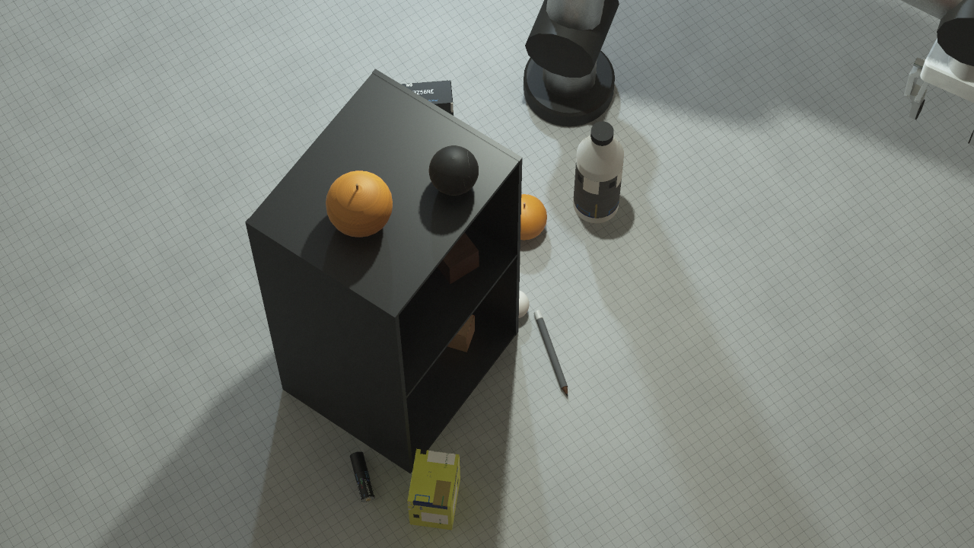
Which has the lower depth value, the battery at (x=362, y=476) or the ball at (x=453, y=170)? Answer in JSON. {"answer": "ball"}
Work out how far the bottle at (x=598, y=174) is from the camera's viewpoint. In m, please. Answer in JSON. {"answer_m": 2.82}
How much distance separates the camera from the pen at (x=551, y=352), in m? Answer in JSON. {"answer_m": 2.85}
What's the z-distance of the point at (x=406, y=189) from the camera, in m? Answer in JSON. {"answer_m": 2.43}
